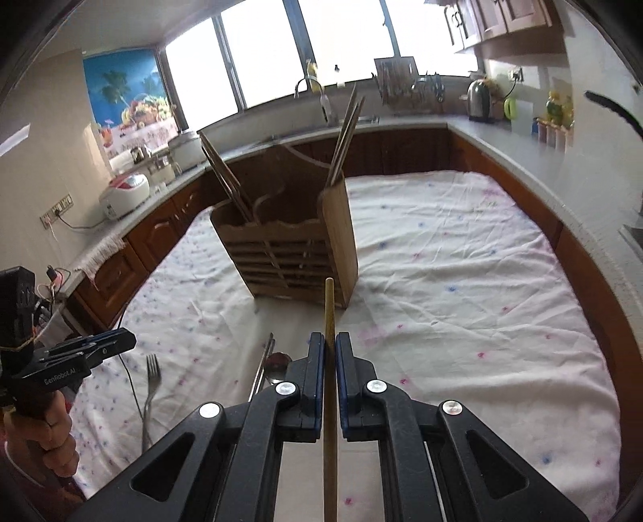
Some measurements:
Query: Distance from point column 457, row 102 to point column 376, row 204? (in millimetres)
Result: Approximately 1389mm
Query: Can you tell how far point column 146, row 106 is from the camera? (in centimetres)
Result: Approximately 132.5cm
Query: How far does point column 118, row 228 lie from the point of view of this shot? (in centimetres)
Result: Approximately 87.9cm
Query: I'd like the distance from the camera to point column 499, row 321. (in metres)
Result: Approximately 0.218m
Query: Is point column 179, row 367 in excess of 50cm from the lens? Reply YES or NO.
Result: NO
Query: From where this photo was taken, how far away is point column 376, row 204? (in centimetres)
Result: Approximately 46.8cm
